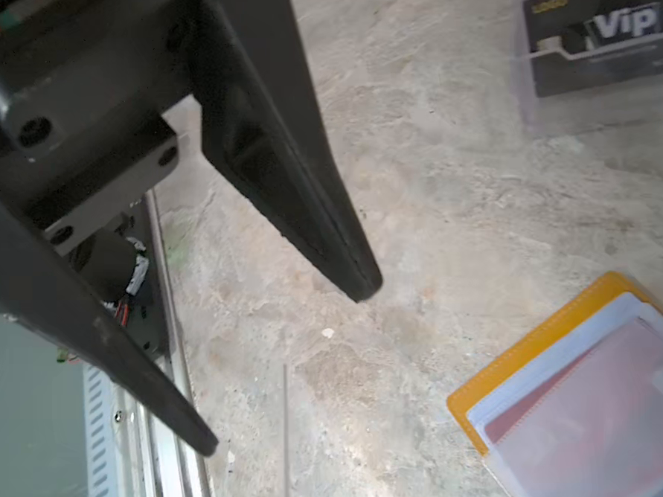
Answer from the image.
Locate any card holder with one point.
(462,398)
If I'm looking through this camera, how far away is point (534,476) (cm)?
around 24.1 cm
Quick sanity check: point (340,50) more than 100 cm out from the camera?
no
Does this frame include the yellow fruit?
no
